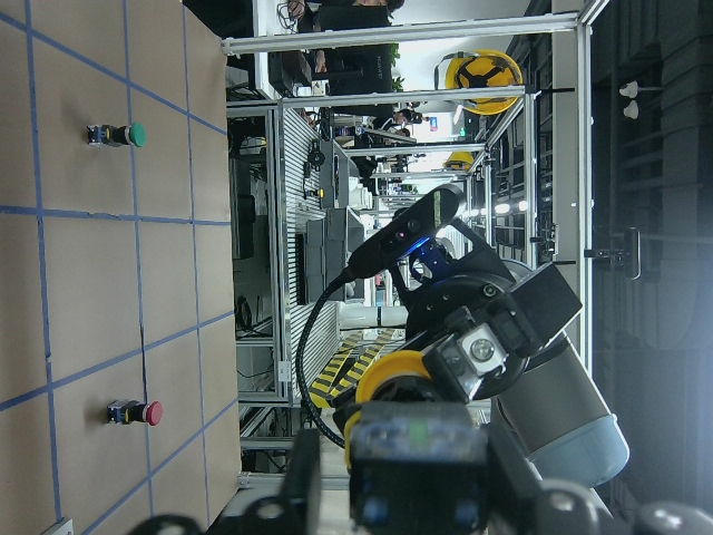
Q1. At which pixel can you see any table, and how far away, in centimetres?
A1. (89,279), 80.3 cm

Q2. Give an estimate of the distance between the point at (321,234) and the point at (230,342). (Unit: centimetres)
A2. roughly 92.1 cm

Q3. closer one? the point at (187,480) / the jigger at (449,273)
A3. This photo doesn't show any jigger.

